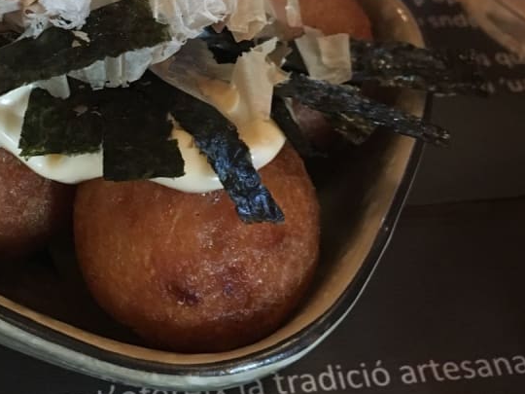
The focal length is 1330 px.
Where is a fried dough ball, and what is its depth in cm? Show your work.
Location: (197, 259)
Edges: (79, 259), (316, 257)
Apparent size = sqrt((316 - 79)^2 + (259 - 257)^2) = 237 px
Actual size ≈ 4.4 cm
Depth = focal length * actual size / apparent size = 1330 * 4.4 / 237 = 24.7 cm
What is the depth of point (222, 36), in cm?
26.6
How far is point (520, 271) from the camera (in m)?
0.297
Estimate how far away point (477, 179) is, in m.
0.319
